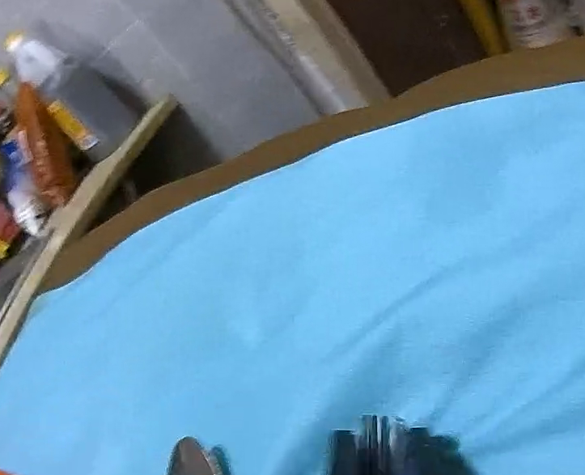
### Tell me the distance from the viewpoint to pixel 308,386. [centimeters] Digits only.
14.1

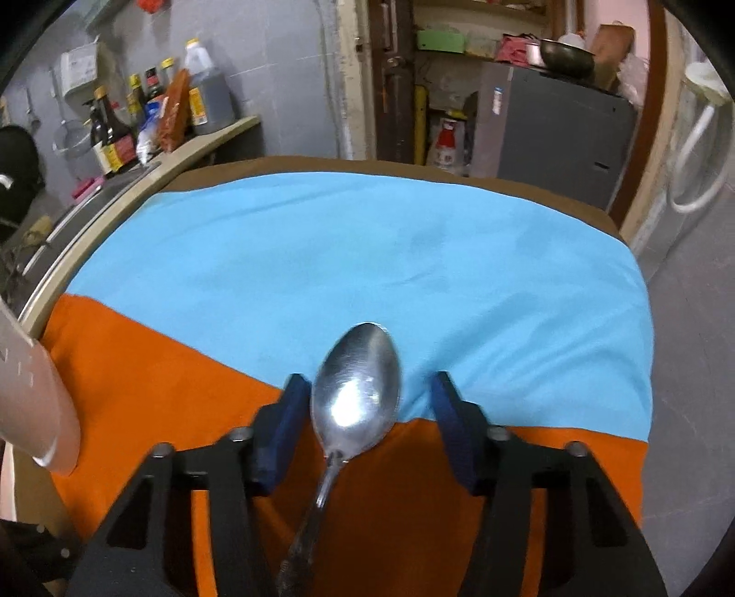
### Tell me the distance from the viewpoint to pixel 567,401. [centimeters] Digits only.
10.2

